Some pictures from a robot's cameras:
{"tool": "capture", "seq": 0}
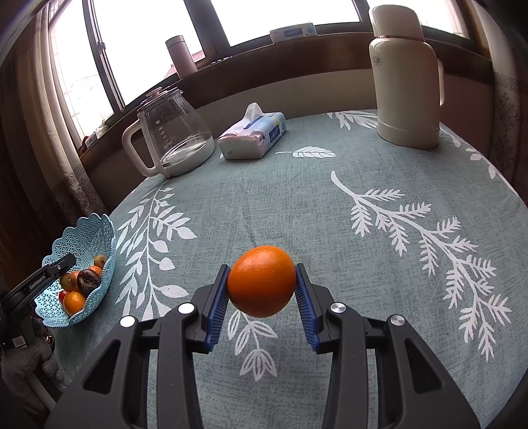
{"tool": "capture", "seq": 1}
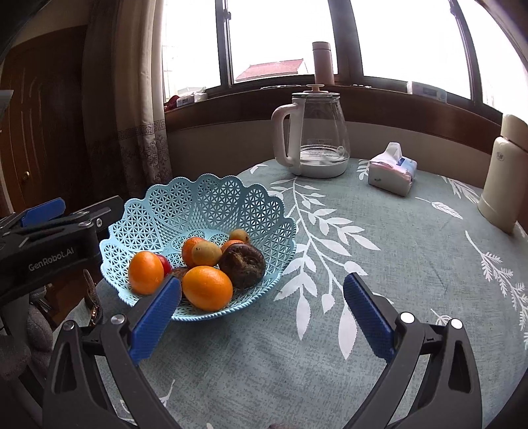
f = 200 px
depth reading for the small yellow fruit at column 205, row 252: 177 mm.
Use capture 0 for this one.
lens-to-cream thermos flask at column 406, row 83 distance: 193 mm.
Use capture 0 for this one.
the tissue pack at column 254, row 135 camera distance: 331 mm.
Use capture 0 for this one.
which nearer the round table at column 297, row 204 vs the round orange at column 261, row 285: The round orange.
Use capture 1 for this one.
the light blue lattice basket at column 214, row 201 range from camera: 291 mm.
